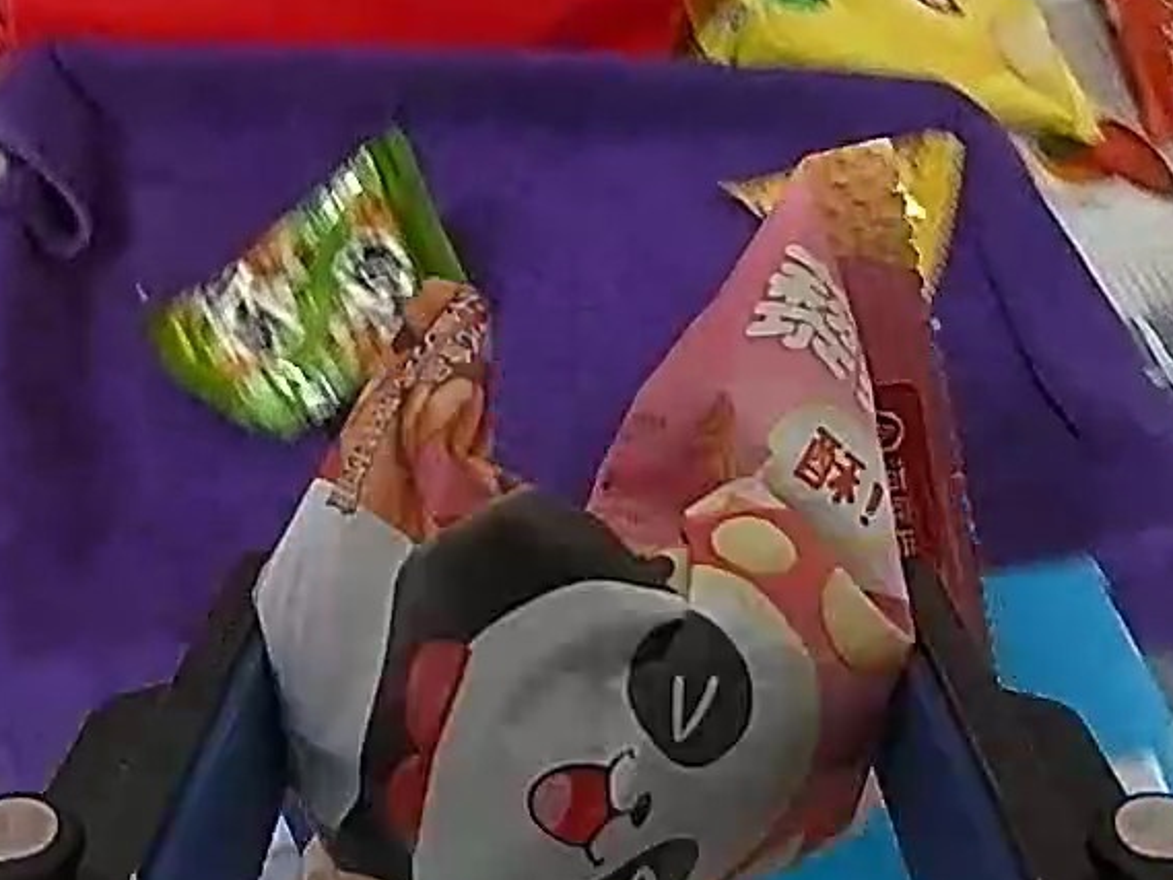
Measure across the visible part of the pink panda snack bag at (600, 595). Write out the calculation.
Physical size ≈ 5.4 cm
Opposite edges: (283, 700), (894, 498)
Size in the image = √((894 − 283)² + (700 − 498)²) = 644 px
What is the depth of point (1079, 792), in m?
0.079
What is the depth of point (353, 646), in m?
0.094
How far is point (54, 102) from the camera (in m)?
0.341
